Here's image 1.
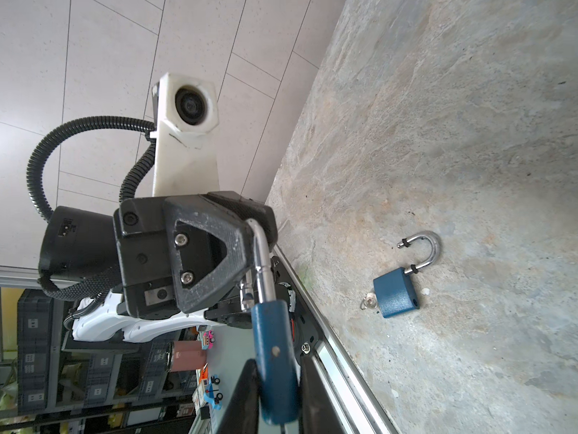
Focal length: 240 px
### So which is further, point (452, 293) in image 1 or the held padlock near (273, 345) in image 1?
point (452, 293) in image 1

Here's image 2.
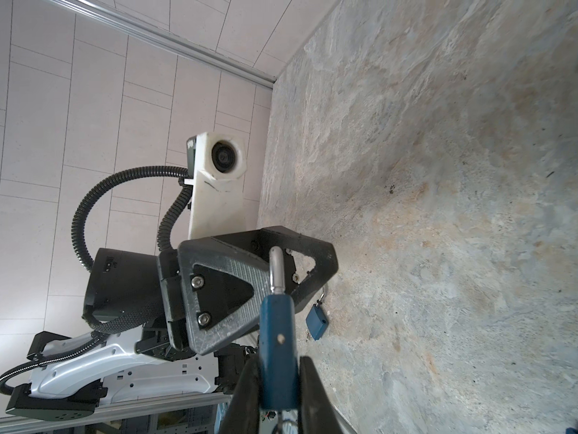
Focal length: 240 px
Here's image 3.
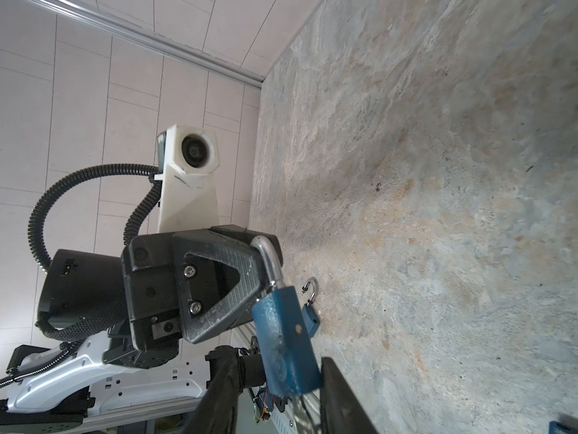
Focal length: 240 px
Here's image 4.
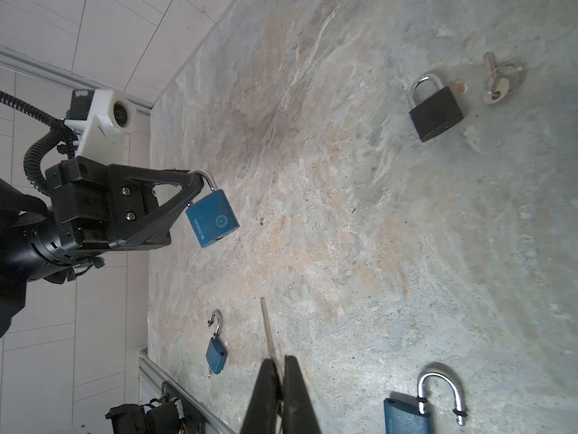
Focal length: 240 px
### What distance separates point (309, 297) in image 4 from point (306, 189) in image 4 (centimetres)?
12.7

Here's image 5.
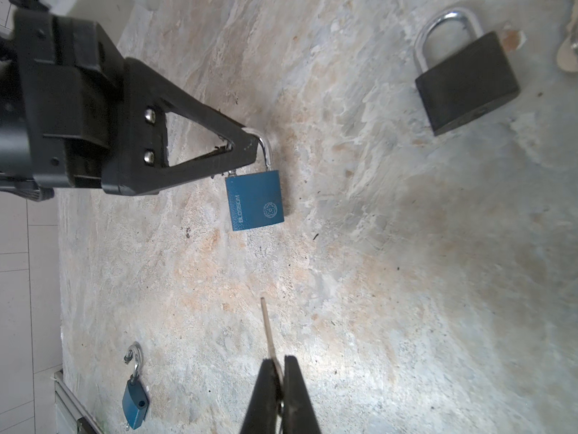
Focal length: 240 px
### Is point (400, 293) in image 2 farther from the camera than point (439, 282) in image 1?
yes

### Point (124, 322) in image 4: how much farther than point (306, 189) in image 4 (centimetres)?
37.5

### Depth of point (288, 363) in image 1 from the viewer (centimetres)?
8.1

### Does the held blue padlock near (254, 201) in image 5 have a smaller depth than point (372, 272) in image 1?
yes

